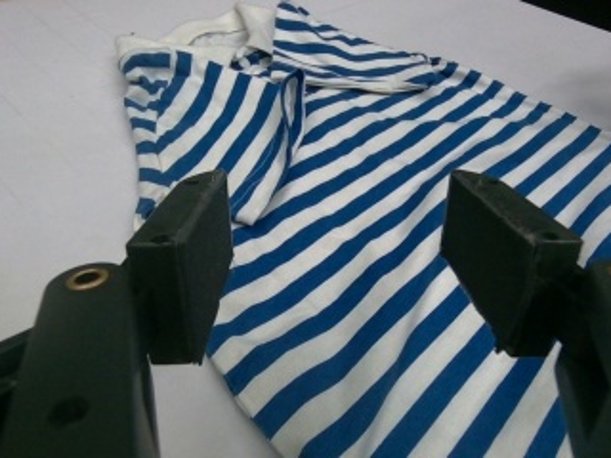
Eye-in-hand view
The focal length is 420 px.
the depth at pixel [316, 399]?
About 0.139 m
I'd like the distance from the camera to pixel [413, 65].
About 0.298 m
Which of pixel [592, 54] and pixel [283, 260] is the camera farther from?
Pixel [592, 54]
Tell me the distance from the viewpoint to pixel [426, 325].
About 0.170 m
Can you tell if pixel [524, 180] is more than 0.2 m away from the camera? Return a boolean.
True
